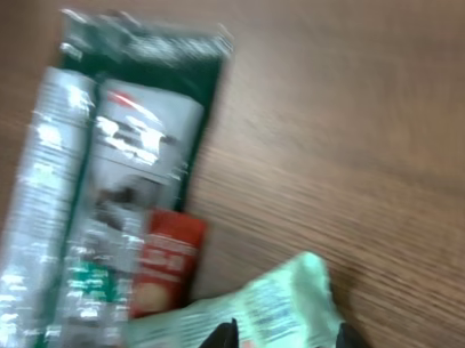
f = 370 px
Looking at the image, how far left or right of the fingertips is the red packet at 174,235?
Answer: left by 64 millimetres
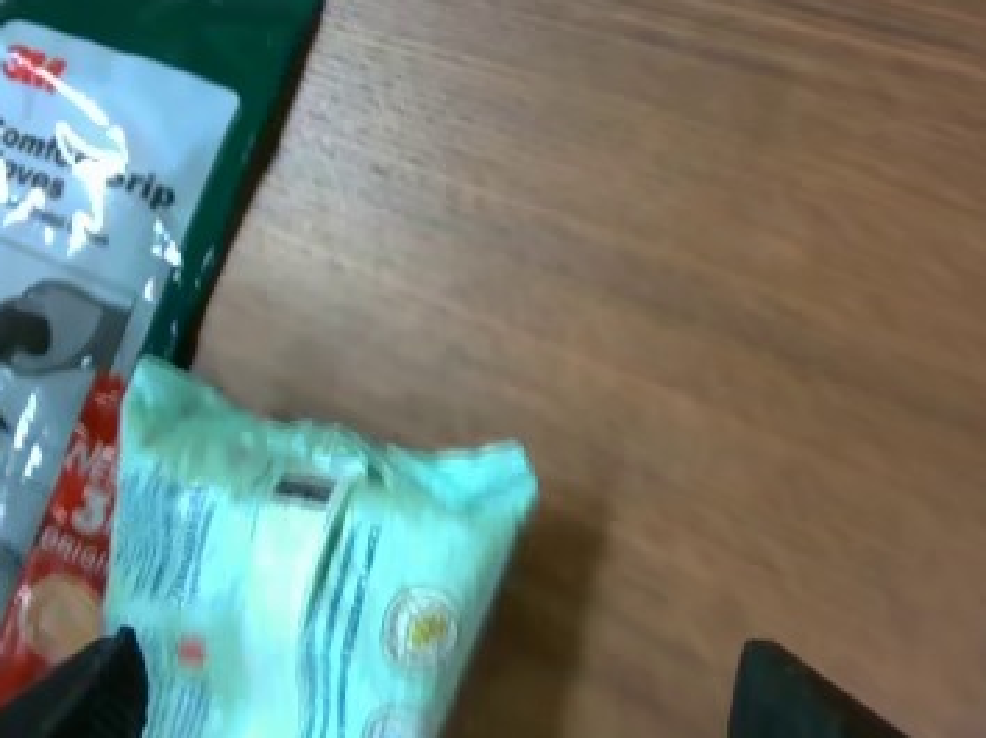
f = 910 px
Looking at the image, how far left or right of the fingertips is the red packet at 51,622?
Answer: left by 80 millimetres
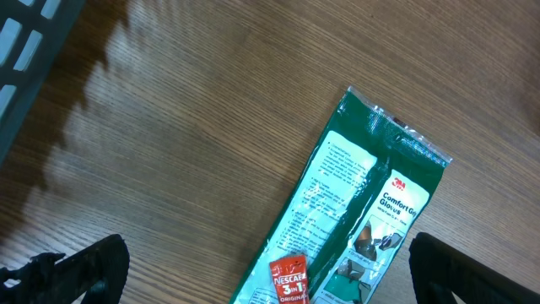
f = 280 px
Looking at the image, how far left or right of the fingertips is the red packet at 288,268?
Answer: right by 17 millimetres
